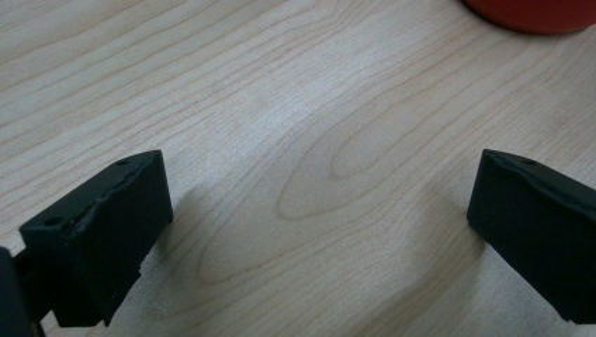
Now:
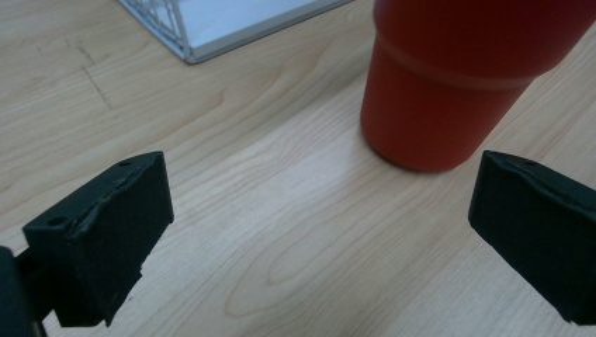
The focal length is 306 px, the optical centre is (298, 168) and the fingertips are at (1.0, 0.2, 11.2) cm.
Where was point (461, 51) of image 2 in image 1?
out of view
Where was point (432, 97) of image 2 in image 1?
out of view
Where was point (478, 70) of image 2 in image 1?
out of view
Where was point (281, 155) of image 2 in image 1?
[337, 11]
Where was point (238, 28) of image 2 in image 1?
out of view
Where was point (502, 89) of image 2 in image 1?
out of view
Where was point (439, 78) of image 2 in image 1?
out of view
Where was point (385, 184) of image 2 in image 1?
[485, 51]
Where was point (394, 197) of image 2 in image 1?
[498, 68]
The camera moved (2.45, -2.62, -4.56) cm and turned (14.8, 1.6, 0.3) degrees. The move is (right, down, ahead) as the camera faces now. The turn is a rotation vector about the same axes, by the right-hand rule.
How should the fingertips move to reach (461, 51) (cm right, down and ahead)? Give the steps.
Same point in image 1: out of view, so can't triangulate
Estimated depth ≈ 12.9 cm
Right of the camera = (x - centre x) · depth / focal length = (461 - 298) · 12.9 / 306 = 6.9 cm
Down from the camera = (y - centre y) · depth / focal length = (51 - 168) · 12.9 / 306 = -4.9 cm
From the fingertips = (right, down, depth) - fingertips = (6.9, -4.9, 12.9) - (1.0, 0.2, 11.2) = (5.9, -5.1, 1.7) cm
Between the fingers? no
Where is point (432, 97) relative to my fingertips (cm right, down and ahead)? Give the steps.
Same point in image 1: out of view, so can't triangulate
Estimated depth ≈ 15.3 cm
Right of the camera = (x - centre x) · depth / focal length = (432 - 298) · 15.3 / 306 = 6.7 cm
Down from the camera = (y - centre y) · depth / focal length = (97 - 168) · 15.3 / 306 = -3.5 cm
From the fingertips = (right, down, depth) - fingertips = (6.7, -3.5, 15.3) - (1.0, 0.2, 11.2) = (5.7, -3.7, 4.1) cm
Between the fingers? no
